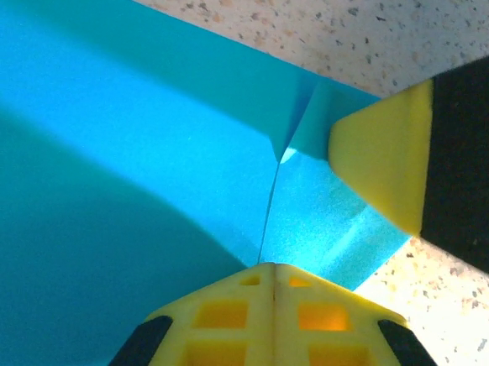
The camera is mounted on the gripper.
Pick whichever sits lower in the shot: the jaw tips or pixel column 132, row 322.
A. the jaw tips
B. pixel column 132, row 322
B.

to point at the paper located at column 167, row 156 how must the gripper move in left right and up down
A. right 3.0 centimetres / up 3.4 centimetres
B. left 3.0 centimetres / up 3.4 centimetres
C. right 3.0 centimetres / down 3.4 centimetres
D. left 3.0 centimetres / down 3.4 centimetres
B.

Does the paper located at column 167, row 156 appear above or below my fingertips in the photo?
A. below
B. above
B.

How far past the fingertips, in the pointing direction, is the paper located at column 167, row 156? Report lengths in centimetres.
1.4 centimetres

